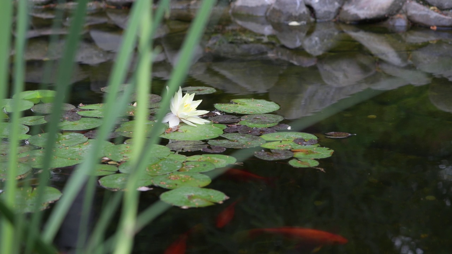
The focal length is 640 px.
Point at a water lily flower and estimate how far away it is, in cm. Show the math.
Location: (184, 110)
Endpoints: (169, 107), (209, 122)
Apparent size = sqrt((209 - 169)**2 + (122 - 107)**2) = 43 px
Physical size ~ 13.8 cm
Distance = focal length * physical size / apparent size = 640 * 13.8 / 43 = 205.4 cm
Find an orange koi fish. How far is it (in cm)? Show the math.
Location: (303, 235)
Endpoints: (248, 231), (347, 240)
Apparent size = sqrt((347 - 248)**2 + (240 - 231)**2) = 99 px
Physical size ~ 23.9 cm
Distance = focal length * physical size / apparent size = 640 * 23.9 / 99 = 154.5 cm
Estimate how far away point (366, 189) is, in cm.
172.6
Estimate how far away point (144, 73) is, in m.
1.001
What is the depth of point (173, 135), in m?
2.006
